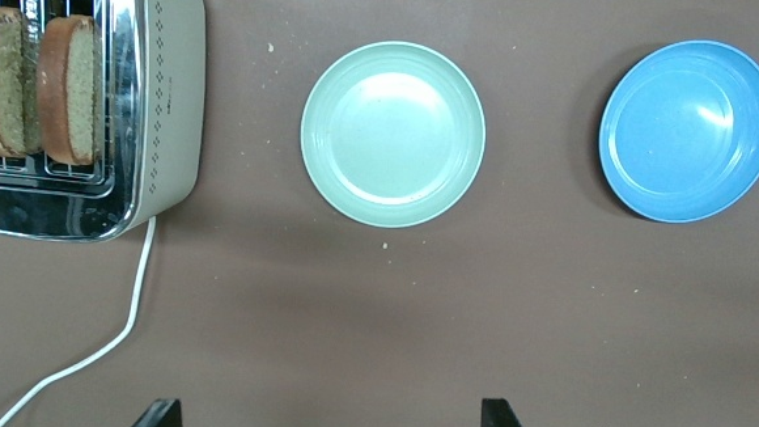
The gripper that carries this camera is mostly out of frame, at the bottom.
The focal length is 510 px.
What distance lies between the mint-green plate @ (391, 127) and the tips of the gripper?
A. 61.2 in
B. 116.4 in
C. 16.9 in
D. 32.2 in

C

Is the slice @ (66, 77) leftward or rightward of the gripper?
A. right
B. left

B

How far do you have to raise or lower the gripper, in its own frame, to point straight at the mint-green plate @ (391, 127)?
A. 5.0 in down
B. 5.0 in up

B

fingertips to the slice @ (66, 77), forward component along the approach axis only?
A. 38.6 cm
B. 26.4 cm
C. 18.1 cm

C

